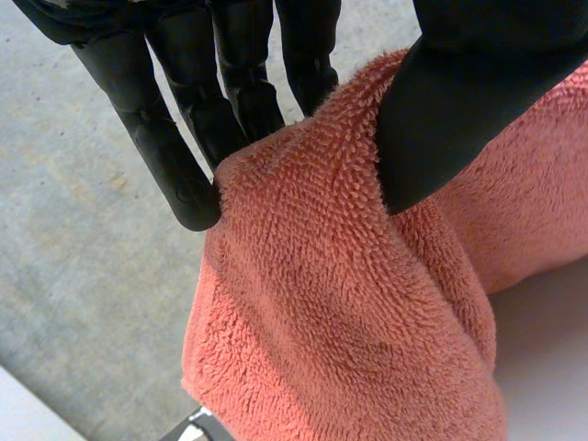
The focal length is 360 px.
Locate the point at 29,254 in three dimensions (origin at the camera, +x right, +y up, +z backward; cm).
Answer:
(-41.7, -4.9, -56.2)

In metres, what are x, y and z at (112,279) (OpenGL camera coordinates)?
(-0.299, -0.092, -0.588)

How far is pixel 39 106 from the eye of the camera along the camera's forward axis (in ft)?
1.828

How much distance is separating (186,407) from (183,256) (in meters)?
0.262

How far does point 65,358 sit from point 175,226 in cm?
27.6

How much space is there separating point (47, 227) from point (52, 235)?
1.5cm

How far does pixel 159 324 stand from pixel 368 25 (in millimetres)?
652

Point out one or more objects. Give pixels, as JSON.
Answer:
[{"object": "towel", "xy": [341, 322]}]

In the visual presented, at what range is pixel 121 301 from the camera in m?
0.592

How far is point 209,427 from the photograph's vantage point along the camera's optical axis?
43.4cm

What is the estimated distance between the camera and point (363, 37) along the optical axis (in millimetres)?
660

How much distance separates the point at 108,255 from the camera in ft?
1.921

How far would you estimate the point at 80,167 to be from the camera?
57.2cm

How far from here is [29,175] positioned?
0.558m

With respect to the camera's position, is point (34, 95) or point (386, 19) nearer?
point (34, 95)

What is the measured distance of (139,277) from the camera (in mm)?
596
